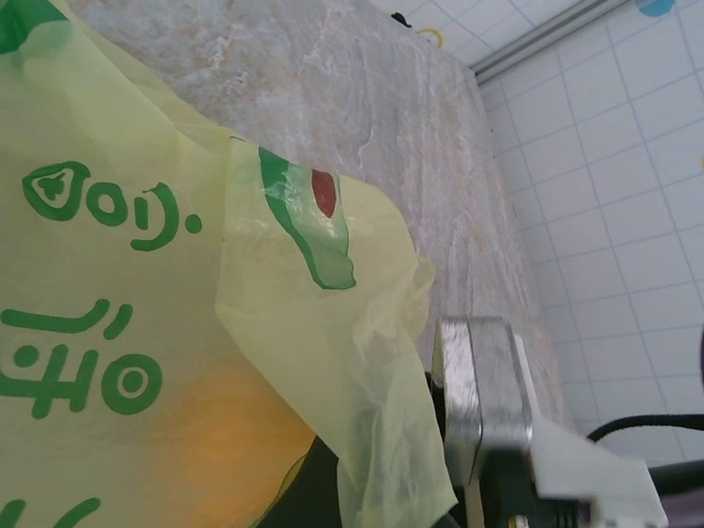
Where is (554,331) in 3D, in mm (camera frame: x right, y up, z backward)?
(349, -112, -732)

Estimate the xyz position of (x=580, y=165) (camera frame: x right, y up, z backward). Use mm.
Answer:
(376, 165, -701)

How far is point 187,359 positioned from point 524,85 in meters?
0.76

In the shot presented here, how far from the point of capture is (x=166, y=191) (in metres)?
0.21

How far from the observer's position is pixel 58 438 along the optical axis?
0.16m

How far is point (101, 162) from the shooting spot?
19.7cm

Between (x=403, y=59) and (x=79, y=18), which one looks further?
(x=403, y=59)

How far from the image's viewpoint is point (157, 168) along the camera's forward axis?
0.21 m

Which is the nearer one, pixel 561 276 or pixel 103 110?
pixel 103 110

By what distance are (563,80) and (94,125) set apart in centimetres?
73.9

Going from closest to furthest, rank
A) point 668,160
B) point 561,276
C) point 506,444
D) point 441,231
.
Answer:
point 506,444
point 441,231
point 668,160
point 561,276

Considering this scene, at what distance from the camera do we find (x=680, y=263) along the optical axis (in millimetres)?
625

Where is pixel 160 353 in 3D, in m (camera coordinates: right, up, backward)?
(-0.087, -0.040, -0.196)

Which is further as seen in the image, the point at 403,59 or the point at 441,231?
the point at 403,59

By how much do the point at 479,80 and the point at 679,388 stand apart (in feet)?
1.97

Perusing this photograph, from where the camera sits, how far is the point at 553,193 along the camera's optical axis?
72.7cm

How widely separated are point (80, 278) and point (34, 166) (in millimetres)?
52

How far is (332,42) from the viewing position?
1.436ft

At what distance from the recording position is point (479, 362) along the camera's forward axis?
0.12 m

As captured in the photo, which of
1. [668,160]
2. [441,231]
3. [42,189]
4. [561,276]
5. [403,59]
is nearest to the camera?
[42,189]

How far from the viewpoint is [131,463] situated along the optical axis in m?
0.17

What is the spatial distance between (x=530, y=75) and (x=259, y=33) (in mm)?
563

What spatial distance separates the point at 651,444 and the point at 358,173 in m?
0.64
